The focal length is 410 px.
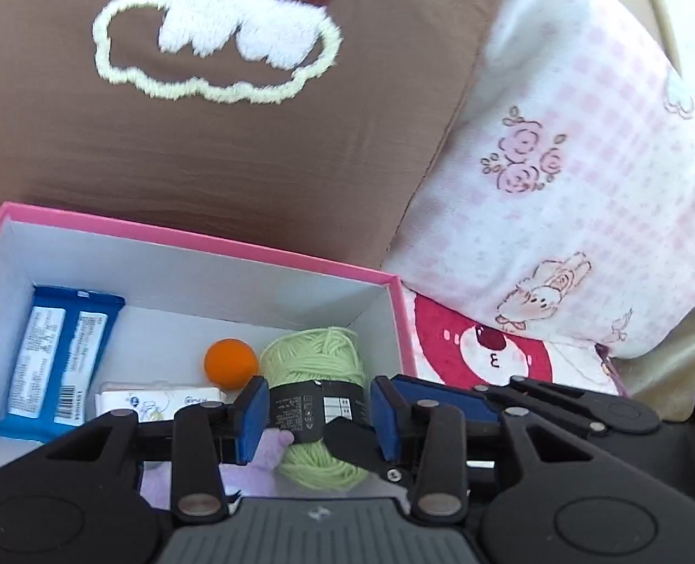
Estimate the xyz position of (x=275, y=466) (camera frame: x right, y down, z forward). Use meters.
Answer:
(-0.045, 0.118, 0.240)

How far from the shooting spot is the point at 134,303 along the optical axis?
301 millimetres

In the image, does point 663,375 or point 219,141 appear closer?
point 219,141

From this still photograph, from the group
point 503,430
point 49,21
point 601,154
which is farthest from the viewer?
point 601,154

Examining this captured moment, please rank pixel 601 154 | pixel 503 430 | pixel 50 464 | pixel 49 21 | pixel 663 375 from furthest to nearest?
1. pixel 663 375
2. pixel 601 154
3. pixel 49 21
4. pixel 503 430
5. pixel 50 464

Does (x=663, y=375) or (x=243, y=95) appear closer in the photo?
(x=243, y=95)

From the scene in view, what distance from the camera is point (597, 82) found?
269 millimetres

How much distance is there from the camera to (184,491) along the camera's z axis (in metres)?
0.059

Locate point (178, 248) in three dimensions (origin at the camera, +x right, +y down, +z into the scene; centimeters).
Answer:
(-10.9, -2.2, 25.0)

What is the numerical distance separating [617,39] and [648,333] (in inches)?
20.30

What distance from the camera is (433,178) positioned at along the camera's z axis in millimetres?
367

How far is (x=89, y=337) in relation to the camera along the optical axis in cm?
25.4

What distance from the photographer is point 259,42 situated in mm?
211

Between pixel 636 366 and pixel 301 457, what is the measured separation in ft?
2.887

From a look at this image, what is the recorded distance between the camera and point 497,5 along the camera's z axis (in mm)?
246

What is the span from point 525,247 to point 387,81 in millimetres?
237

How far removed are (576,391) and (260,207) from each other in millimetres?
232

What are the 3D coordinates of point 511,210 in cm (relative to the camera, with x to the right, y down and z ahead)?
(15.5, -6.8, 36.2)

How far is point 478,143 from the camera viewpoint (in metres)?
0.330

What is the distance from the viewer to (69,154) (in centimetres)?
21.2

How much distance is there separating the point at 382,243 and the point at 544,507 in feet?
1.025

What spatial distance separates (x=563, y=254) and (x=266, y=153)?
0.334 m

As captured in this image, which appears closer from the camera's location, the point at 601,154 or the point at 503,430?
the point at 503,430
